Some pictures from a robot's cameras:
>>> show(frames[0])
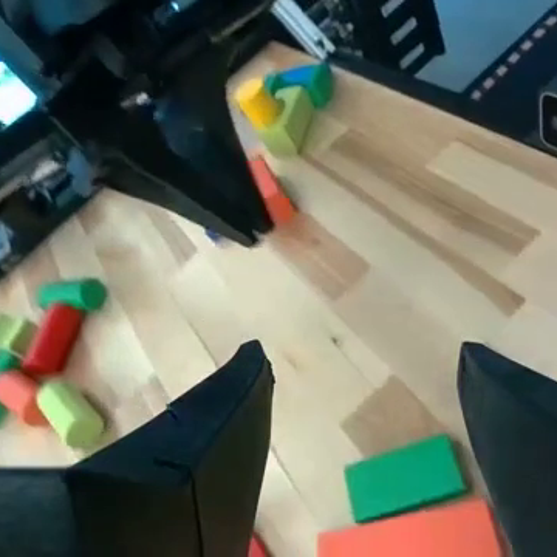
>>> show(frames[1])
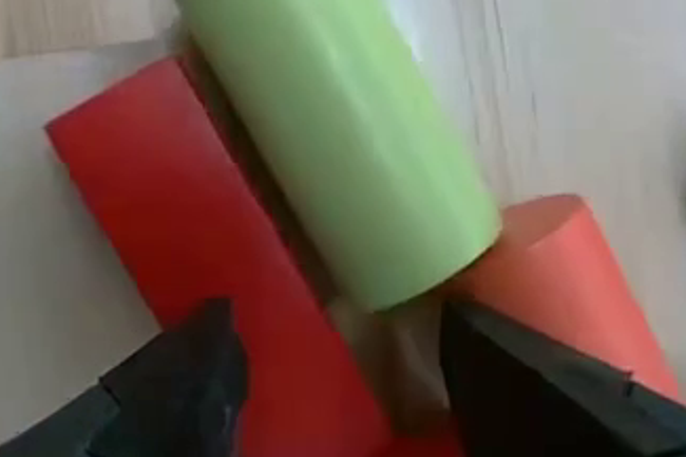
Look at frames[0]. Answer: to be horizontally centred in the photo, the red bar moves right.
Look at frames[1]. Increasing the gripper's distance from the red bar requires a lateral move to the right.
